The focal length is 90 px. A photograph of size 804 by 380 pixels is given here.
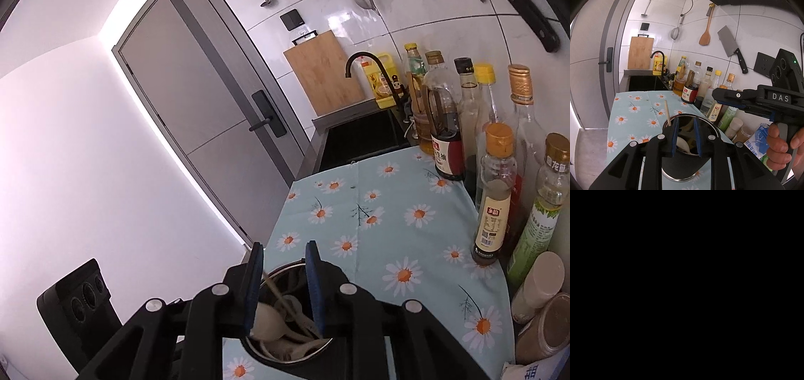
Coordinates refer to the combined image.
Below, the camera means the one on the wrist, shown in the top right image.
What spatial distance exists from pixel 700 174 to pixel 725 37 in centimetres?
60.0

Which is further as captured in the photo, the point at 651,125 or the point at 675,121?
the point at 651,125

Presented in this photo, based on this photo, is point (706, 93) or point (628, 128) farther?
point (706, 93)

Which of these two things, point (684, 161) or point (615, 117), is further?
point (615, 117)

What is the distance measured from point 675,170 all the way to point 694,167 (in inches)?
1.78

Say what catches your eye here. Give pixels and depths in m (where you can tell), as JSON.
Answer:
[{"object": "cleaver", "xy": [731, 45], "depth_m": 0.371}, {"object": "thin wooden stick", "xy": [667, 113]}, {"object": "daisy tablecloth", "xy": [634, 116], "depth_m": 0.349}, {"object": "black sink", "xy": [645, 83], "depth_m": 0.925}, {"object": "blue carton", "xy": [759, 138], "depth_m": 0.237}, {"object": "round metal utensil pot", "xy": [711, 125], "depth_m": 0.180}]

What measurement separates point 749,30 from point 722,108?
0.411 metres

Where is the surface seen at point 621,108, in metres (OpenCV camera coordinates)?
(-0.322, 0.063, 0.367)

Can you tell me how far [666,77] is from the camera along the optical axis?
0.862m

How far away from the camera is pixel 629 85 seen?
611 millimetres

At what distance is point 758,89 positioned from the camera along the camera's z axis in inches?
3.00

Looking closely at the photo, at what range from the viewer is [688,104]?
55.9 cm

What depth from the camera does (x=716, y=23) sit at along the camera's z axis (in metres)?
0.430

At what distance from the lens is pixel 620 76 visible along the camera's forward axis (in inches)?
32.54

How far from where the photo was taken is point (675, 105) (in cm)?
51.8

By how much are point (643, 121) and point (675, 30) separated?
3.008 feet

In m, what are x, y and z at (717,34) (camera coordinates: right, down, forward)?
(0.182, -0.367, 0.442)

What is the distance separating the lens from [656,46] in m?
0.888
